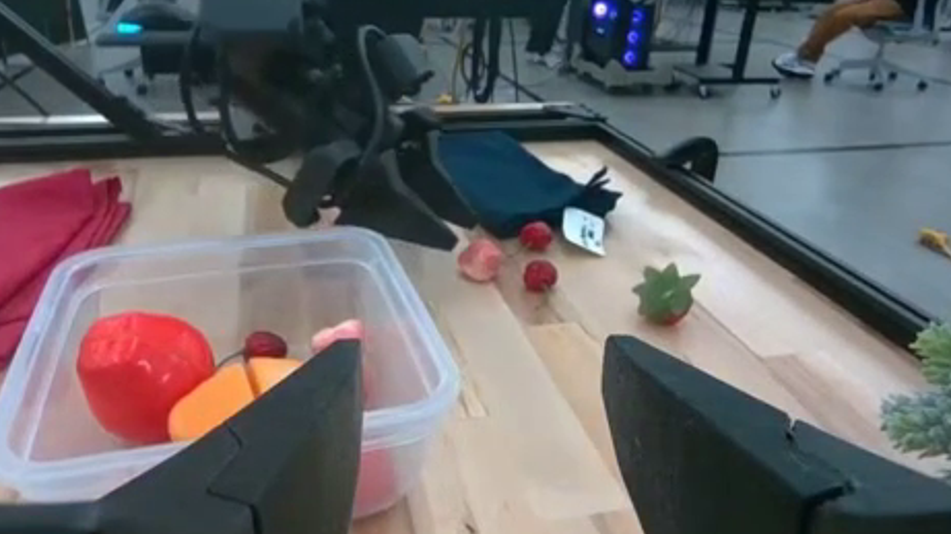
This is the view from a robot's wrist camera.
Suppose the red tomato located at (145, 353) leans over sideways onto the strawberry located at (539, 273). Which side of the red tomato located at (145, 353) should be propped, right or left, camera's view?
right
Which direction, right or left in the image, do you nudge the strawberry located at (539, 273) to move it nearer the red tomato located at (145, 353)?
left
